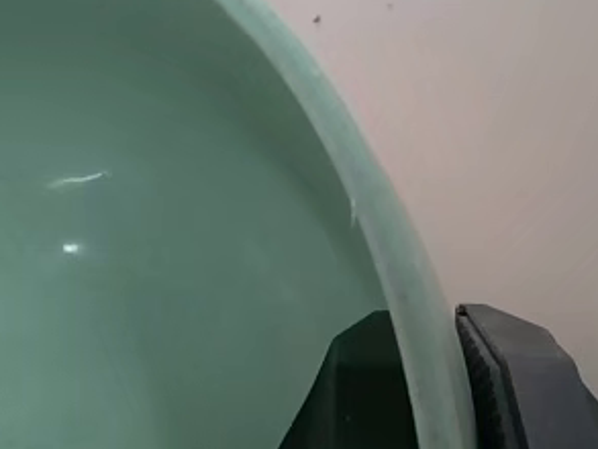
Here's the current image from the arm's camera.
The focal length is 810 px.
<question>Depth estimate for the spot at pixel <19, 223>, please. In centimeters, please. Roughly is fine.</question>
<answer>13 centimeters</answer>
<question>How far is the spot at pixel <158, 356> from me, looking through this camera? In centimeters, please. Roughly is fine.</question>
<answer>12 centimeters</answer>
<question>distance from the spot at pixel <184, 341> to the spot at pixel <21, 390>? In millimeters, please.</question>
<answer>32 millimeters</answer>
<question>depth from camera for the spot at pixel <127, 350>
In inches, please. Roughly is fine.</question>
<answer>5 inches</answer>
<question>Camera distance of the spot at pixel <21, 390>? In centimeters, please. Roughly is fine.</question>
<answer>13 centimeters</answer>
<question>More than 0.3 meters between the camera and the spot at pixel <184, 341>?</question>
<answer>No</answer>
